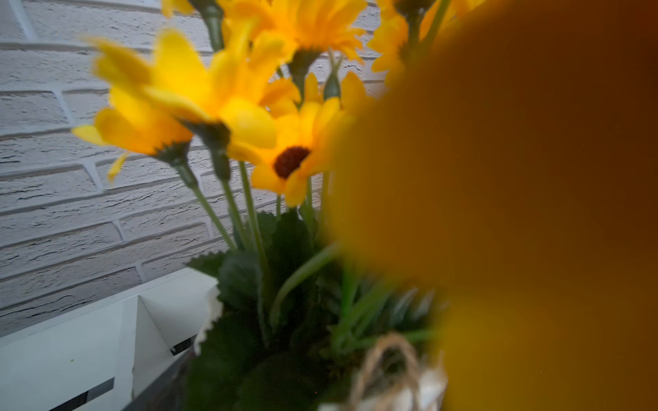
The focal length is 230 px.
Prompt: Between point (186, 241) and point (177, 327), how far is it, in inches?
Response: roughly 9.6 in

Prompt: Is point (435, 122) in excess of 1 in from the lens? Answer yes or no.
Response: yes

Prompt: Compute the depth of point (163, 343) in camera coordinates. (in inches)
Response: Around 10.1 in.

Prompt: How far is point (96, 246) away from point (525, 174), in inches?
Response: roughly 21.9 in

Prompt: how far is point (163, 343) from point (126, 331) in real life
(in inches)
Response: Around 3.1 in.

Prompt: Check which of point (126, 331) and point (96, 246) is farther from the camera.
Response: Probably point (96, 246).

